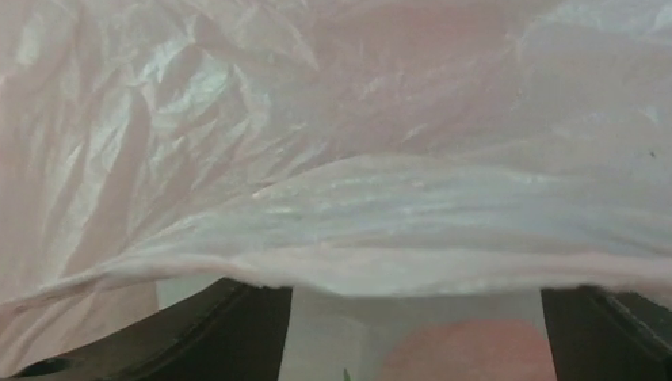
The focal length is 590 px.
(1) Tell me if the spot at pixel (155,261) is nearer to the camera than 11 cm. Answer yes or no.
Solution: No.
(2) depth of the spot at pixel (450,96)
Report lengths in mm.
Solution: 233
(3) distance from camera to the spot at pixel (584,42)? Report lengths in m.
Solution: 0.215
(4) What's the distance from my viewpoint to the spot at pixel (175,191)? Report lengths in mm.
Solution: 255
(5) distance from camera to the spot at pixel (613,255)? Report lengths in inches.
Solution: 8.0
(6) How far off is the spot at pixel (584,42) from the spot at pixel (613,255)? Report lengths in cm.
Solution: 8.3
